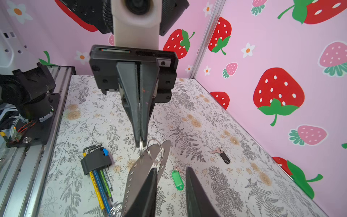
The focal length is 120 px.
> how far till the fingertips are even with the green-tagged key at [177, 180]
Use a full sentence.
Ignoring sideways offset, the green-tagged key at [177, 180] is ahead of the fingertips along the gripper's axis by 0.149m.
> I'm trying to aim at the green-tagged key at [177, 180] — tell me the sideways and up/down shift. Use a full sentence.
Relative to where the gripper currently aims, the green-tagged key at [177, 180] lies 0.019m right and 0.234m down.
> How long is a straight line from the fingertips to the black-tagged key at [223, 157]? Use a full sentence.
The Euclidean distance from the gripper fingertips to the black-tagged key at [223, 157] is 0.407m.
